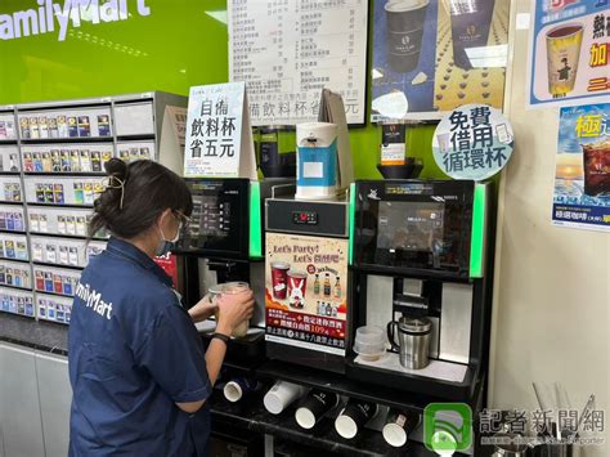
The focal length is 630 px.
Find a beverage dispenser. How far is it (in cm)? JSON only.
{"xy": [421, 283], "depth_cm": 184.9}
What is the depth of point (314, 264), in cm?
186.6
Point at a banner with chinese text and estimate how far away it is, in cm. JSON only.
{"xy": [583, 169], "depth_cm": 173.7}
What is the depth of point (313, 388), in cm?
186.6
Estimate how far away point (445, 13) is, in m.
2.143
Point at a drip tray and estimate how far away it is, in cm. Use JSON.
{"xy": [417, 379], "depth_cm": 173.5}
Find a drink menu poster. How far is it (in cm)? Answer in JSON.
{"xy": [306, 291], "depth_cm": 188.3}
